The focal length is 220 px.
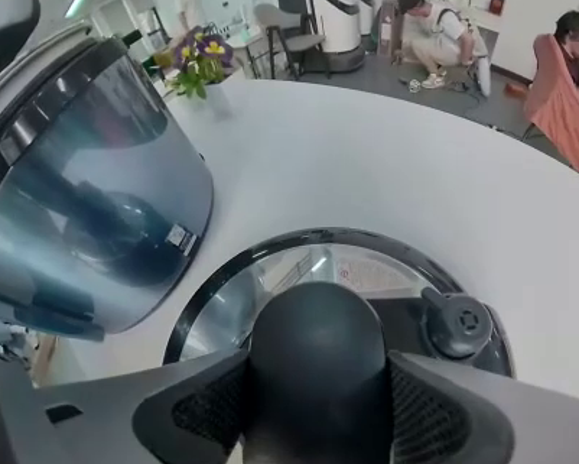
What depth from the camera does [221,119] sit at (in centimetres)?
37.2

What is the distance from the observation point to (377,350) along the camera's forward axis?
8.6cm

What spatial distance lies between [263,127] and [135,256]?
25.4 cm

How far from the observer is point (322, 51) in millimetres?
1744

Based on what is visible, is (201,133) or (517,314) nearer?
(517,314)

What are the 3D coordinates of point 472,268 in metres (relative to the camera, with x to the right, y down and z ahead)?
(0.164, 0.031, 0.154)

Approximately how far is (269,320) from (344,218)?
0.463 ft

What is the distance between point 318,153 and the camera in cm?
26.7

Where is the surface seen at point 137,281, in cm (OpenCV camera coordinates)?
(-13.3, 4.0, 17.2)

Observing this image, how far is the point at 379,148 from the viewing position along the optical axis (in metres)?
0.252

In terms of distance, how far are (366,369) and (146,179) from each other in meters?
0.202

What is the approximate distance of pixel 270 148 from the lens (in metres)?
0.293

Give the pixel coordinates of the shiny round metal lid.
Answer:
(286, 265)

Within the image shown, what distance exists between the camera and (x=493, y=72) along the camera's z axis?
1.681 metres

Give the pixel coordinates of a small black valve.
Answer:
(458,325)

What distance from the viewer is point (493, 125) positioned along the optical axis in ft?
4.026

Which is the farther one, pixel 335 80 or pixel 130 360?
pixel 335 80

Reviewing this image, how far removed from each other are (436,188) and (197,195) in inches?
9.95

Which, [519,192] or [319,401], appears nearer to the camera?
[319,401]
